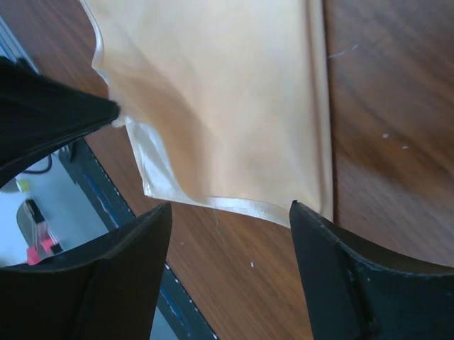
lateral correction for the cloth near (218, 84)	Left: 10 millimeters.
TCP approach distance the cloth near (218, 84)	115 millimeters.
